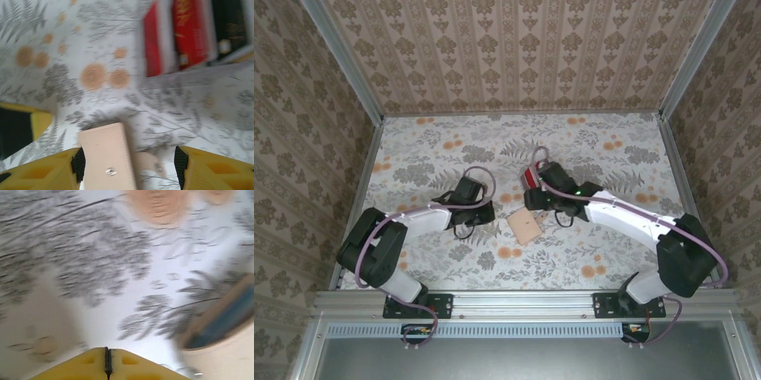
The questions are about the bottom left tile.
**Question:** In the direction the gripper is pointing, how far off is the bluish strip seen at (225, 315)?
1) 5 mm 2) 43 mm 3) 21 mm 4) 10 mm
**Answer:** 2

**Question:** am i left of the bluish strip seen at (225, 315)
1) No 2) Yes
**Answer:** 2

